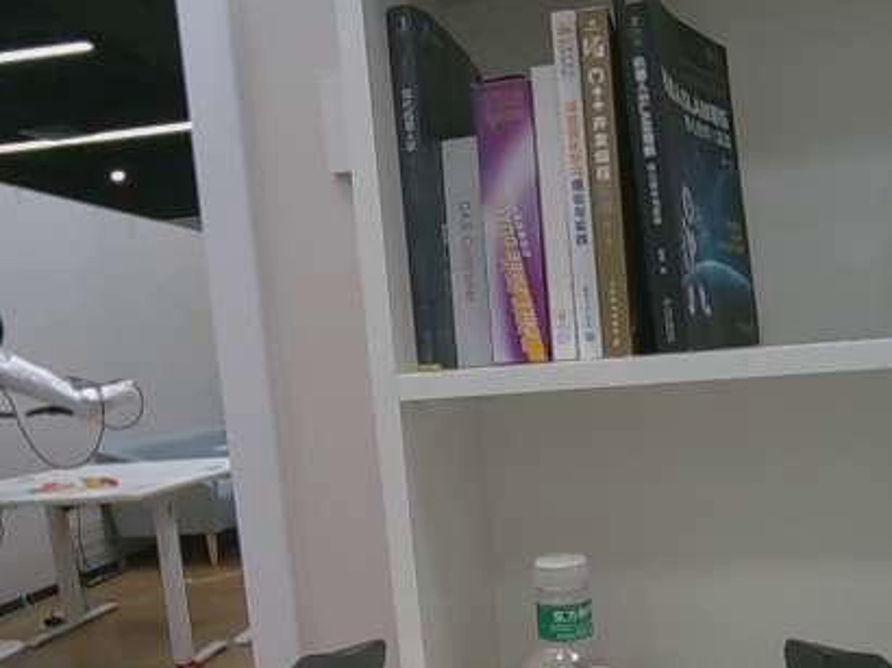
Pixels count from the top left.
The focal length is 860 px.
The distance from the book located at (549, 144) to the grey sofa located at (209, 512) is 492 centimetres.
